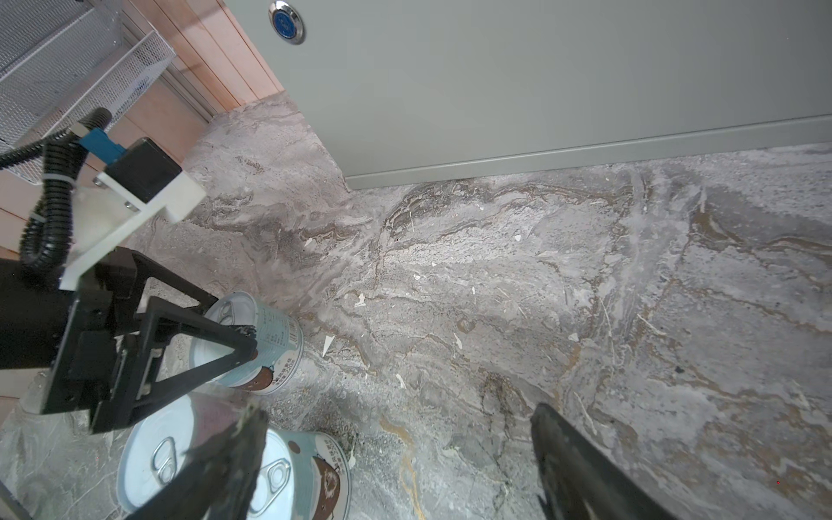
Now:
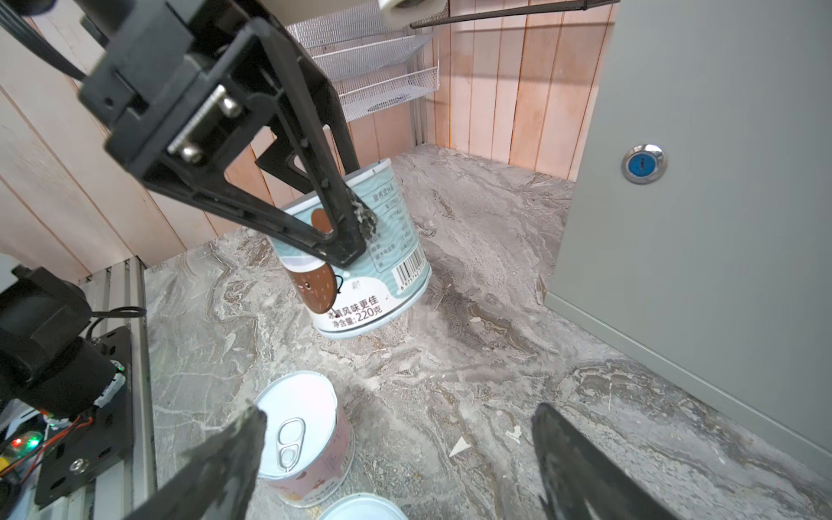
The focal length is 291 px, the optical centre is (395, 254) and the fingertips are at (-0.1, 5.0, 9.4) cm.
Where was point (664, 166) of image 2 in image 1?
[296, 14]
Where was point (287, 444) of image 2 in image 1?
[162, 466]
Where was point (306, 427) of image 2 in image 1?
[174, 439]
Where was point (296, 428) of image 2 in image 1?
[166, 447]
